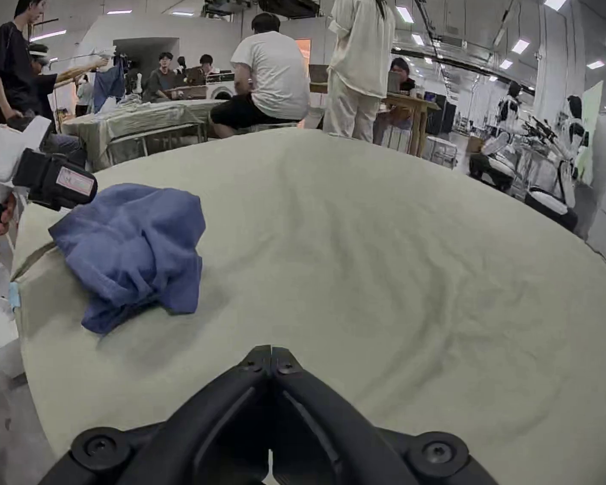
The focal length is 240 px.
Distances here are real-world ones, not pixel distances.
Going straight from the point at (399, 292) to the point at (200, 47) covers 730 cm.
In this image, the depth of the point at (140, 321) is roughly 18 cm.
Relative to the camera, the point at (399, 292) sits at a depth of 26 cm.
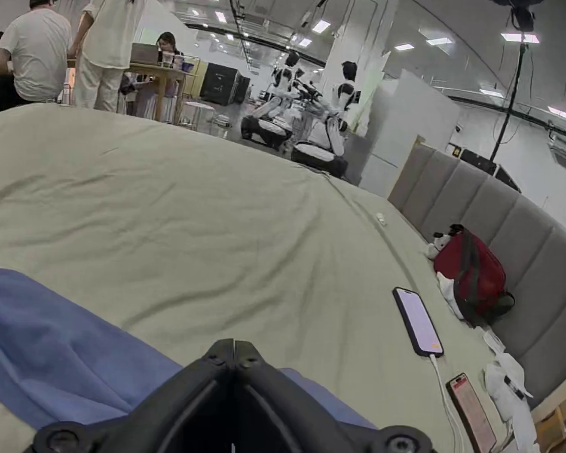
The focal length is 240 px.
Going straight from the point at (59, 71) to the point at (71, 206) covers 159 cm.
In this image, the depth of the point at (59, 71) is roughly 91 cm.
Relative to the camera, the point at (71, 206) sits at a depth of 29 cm.
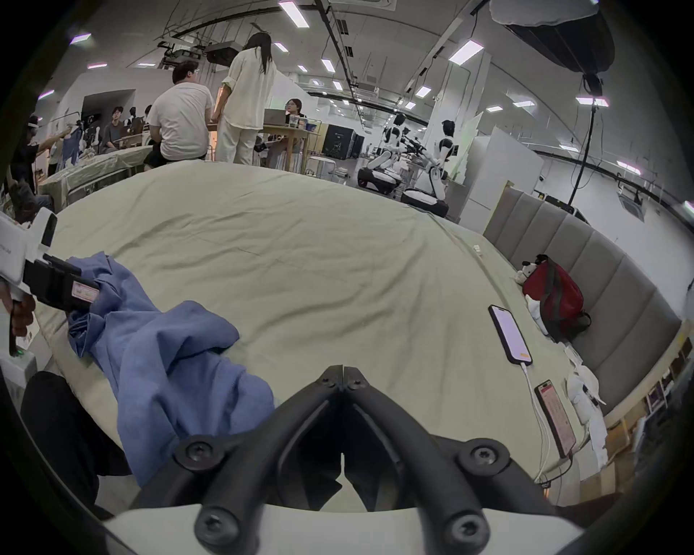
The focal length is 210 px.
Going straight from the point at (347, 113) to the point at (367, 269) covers 822 cm.
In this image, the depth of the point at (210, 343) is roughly 15 cm.
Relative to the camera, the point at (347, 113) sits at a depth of 599 cm.
